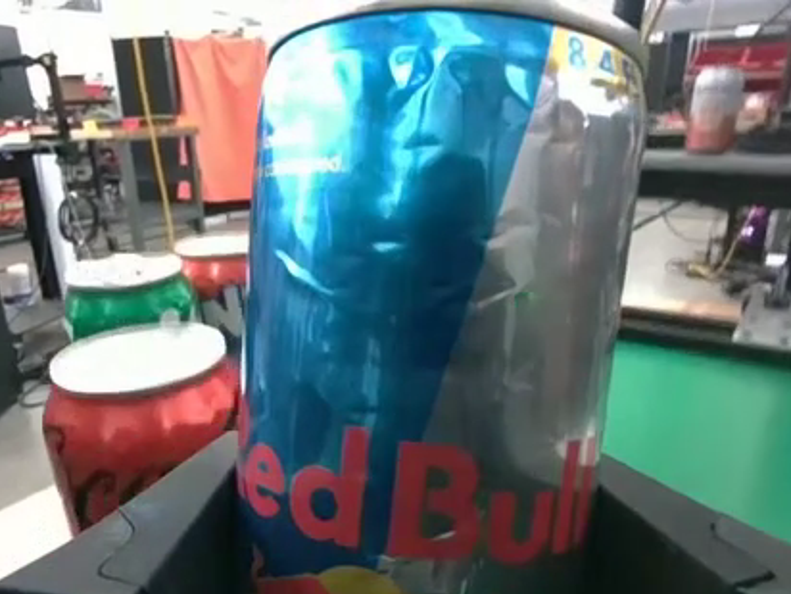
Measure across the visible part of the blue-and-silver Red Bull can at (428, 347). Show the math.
True size ≈ 4.2 cm
Endpoints: (246, 337), (607, 358)
Size in the image = √((607 - 246)² + (358 - 337)²) = 362 px
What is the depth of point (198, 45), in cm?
492.3
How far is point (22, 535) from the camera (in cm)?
31.1
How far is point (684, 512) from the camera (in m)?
0.074
